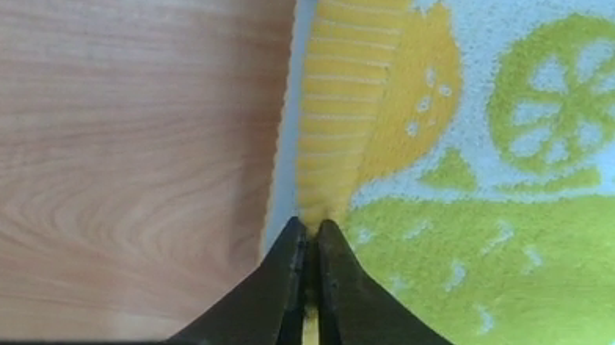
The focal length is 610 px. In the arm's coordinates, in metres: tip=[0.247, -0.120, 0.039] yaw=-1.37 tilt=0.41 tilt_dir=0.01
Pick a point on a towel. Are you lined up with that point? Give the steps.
Towel: pixel (546, 99)
Where the gripper would land: (302, 185)
Error right in the image ≈ 0.059 m
Error up in the image ≈ 0.031 m
Image right, in the arm's axes = (cos(yaw), sin(yaw)) = (cos(-1.37), sin(-1.37)) = (0.199, -0.980)
Image up, in the arm's axes = (-sin(yaw), cos(yaw)) = (0.980, 0.199)
Move = error right × image right + error up × image up = 0.059 × (0.199, -0.980) + 0.031 × (0.980, 0.199) = (0.042, -0.052) m
New position = tip + move = (0.247, -0.120) + (0.042, -0.052) = (0.289, -0.172) m
Distance to move = √(0.042² + (-0.052)²) = 0.067 m
Lined up (within 0.02 m)? 0.067 ≥ 0.02, so no
